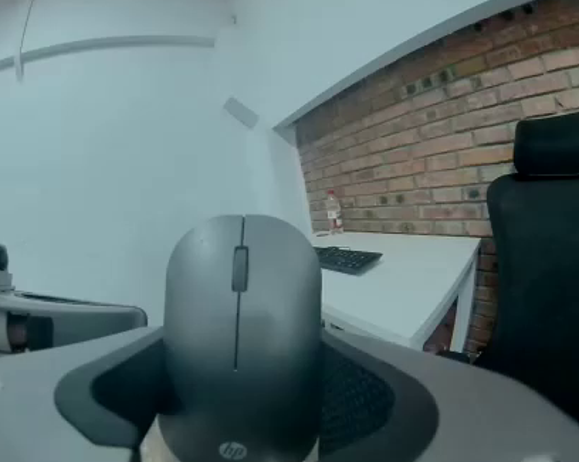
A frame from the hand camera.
Work out how far the surface at (389, 182) is from the camera's viewpoint. Give it in mm. A rough figure will do. Don't use digits.
=> eight hundred ninety-nine millimetres
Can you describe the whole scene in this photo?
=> A grey HP computer mouse is held up close to the camera between dark gripper fingers. Behind it is a white desk with a black keyboard and a bottle, set against a brick wall, with a black chair on the right. A plain white wall fills much of the left side.
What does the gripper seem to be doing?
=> Holding a computer mouse
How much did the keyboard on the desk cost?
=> The photo can't tell its price.
Tell me the distance from the viewpoint to the grey mouse at (240, 337). Give it in mm. A rough figure will do. Don't use digits.
=> sixty-six millimetres
